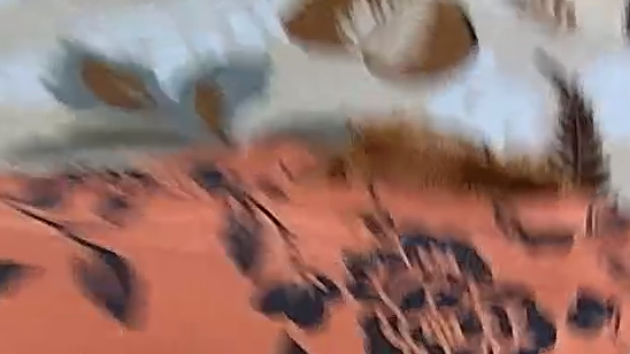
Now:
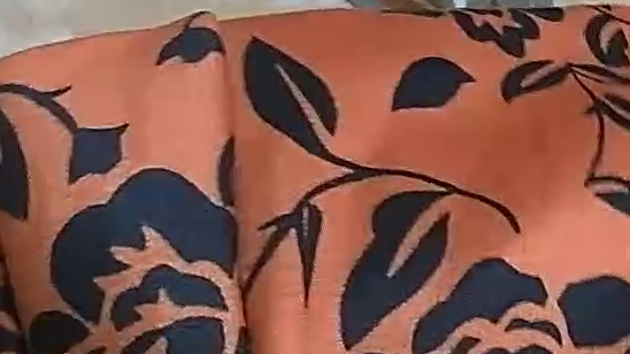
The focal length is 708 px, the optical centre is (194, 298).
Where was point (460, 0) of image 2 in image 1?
[170, 90]
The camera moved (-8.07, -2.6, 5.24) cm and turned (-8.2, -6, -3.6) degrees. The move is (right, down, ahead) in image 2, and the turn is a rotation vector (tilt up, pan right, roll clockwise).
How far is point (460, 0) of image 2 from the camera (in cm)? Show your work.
Match in image 1: (170, 90)
Lens distortion: too large to triangulate
Depth ≈ 26.0 cm
